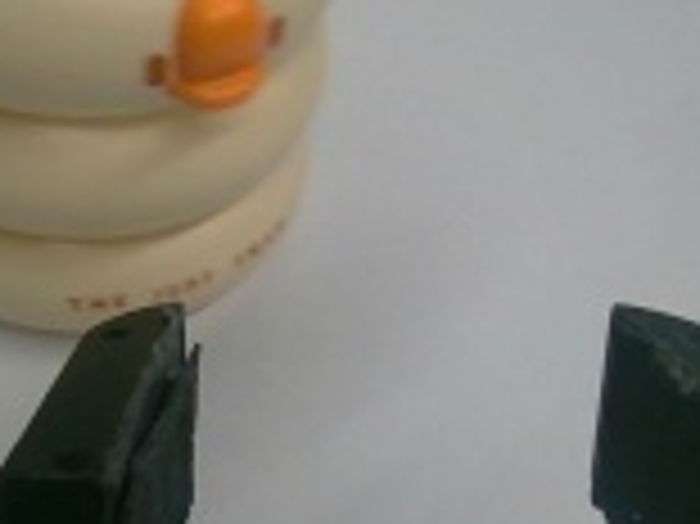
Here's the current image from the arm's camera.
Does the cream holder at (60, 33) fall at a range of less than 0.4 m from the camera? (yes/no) Yes.
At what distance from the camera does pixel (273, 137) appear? 19.5 cm, roughly.
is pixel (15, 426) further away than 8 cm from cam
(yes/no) Yes.
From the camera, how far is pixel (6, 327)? Roughly 21.8 cm from the viewpoint.
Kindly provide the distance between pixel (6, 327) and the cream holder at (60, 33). Somewhere around 9.1 cm.
